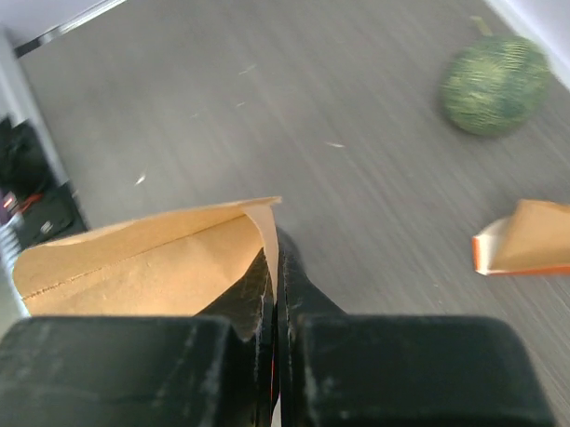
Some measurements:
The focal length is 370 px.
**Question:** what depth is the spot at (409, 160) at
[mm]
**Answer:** 515mm

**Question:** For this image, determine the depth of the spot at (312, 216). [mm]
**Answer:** 508mm

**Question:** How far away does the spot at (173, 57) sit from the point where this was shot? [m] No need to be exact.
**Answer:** 0.59m

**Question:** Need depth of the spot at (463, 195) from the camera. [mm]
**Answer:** 497mm

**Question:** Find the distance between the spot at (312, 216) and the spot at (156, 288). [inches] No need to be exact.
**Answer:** 14in

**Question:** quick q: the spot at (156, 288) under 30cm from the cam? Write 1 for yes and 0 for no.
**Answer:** 1

